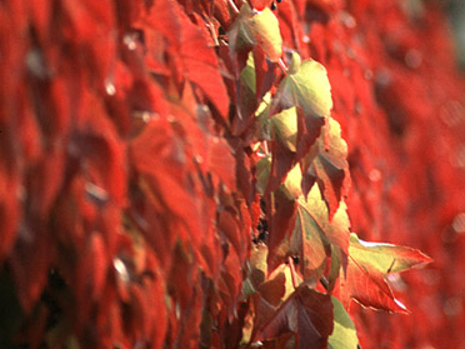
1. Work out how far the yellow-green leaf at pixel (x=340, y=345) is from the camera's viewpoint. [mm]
Close to 1368 mm.
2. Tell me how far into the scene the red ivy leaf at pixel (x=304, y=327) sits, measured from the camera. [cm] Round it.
Roughly 133 cm from the viewpoint.
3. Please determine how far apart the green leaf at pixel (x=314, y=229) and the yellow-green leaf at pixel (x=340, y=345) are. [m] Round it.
Straight line: 0.11 m.
